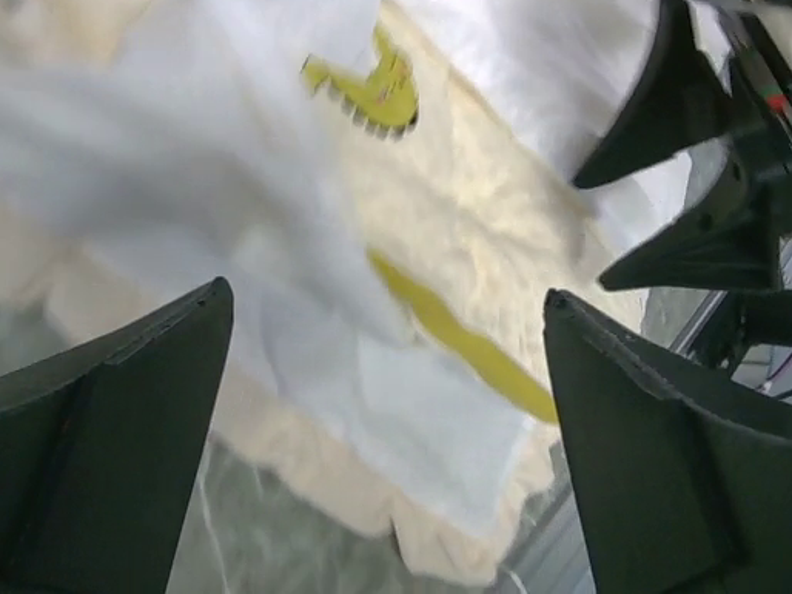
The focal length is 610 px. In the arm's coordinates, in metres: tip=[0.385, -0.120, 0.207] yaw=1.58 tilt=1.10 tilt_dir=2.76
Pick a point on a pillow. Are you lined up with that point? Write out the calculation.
Pillow: at (489, 209)
Spot straight below the gripper: (175, 286)
Gap right in the image ≈ 0.133 m
Gap up in the image ≈ 0.043 m
Image right, in the arm's axes = (cos(yaw), sin(yaw)) = (cos(1.58), sin(1.58)) = (-0.009, 1.000)
Image up, in the arm's axes = (-sin(yaw), cos(yaw)) = (-1.000, -0.009)
Move = gap right × image right + gap up × image up = 0.133 × (-0.009, 1.000) + 0.043 × (-1.000, -0.009) = (-0.044, 0.133) m
New position = tip + move = (0.385, -0.120) + (-0.044, 0.133) = (0.341, 0.013) m
Distance to move = √((-0.044)² + 0.133²) = 0.140 m
Lined up (within 0.02 m)? 0.140 ≥ 0.02, so no
